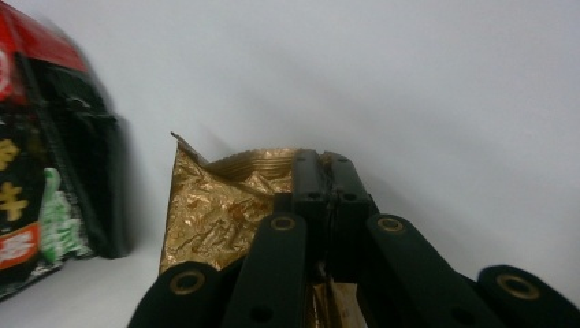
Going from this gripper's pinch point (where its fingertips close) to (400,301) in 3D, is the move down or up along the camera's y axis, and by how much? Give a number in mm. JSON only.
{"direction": "down", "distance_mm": 19}

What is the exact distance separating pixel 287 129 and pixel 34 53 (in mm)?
124

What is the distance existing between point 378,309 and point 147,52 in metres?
0.17

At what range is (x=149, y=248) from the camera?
13.4 cm

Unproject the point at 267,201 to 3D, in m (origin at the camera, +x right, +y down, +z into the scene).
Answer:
(-0.008, 0.014, 0.107)

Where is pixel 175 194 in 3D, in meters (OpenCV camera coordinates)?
(-0.041, 0.011, 0.108)

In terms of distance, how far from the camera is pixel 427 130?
14.9cm

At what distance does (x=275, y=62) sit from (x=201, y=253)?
0.365 ft

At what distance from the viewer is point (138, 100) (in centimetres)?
16.0

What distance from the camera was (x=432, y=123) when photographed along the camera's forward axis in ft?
0.49

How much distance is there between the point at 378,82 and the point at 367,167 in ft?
0.16

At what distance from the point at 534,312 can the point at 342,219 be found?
4.1cm

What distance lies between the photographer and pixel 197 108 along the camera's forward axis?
15.7cm

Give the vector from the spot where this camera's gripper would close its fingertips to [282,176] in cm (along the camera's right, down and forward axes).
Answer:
(-1.1, -0.1, 0.1)

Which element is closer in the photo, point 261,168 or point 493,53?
point 261,168

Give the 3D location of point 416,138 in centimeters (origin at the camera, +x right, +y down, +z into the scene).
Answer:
(6.3, -1.2, 14.7)

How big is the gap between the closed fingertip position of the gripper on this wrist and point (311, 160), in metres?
0.01

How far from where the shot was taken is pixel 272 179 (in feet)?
0.37

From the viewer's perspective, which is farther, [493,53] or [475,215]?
[493,53]

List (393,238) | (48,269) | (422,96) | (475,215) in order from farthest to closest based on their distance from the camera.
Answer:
(422,96)
(475,215)
(48,269)
(393,238)

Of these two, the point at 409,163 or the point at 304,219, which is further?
the point at 409,163

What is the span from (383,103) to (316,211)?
0.10 m

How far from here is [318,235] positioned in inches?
3.14

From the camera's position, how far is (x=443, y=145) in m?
0.15

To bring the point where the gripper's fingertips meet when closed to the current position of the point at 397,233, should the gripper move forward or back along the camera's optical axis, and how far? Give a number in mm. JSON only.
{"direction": "back", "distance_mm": 41}

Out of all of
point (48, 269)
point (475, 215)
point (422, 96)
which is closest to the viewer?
point (48, 269)

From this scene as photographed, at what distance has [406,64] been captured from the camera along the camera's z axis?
0.533 feet
